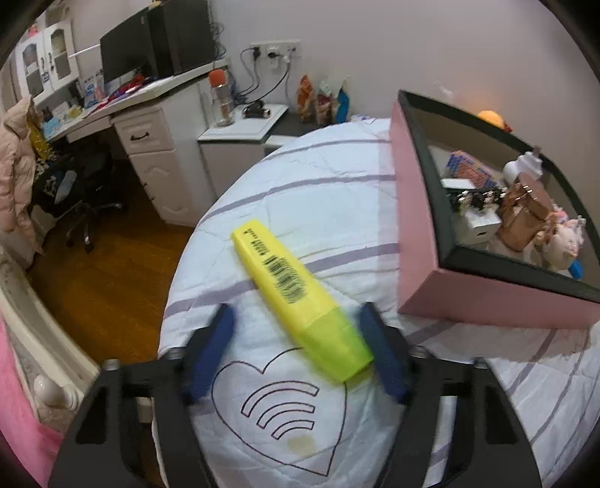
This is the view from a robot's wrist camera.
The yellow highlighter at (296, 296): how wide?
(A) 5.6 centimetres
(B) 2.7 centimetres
B
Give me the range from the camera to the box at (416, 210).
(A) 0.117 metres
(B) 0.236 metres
A
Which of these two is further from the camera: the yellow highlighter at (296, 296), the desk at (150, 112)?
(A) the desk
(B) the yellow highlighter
A
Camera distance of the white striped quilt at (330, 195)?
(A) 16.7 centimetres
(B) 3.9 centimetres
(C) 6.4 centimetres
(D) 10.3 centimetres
A
